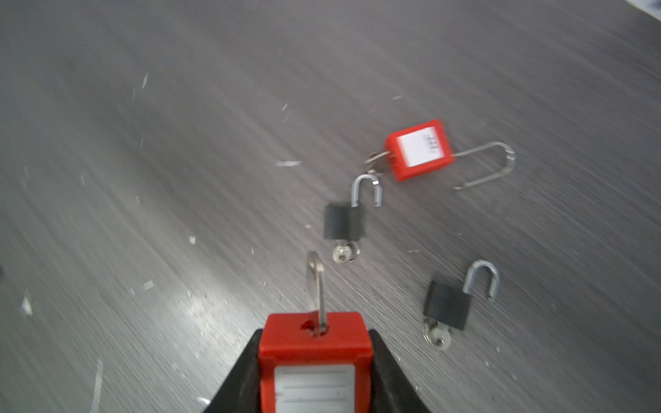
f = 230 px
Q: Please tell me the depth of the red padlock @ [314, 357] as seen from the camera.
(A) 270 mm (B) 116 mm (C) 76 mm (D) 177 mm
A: (C)
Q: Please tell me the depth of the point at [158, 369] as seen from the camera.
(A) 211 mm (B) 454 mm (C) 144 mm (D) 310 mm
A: (A)
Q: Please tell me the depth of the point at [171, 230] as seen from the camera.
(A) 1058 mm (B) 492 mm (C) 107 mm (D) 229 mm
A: (D)
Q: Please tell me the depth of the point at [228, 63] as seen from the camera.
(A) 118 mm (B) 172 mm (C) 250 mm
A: (C)
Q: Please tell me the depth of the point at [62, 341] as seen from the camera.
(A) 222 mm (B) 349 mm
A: (A)
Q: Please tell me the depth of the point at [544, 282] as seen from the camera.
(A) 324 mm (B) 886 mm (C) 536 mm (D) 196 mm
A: (D)
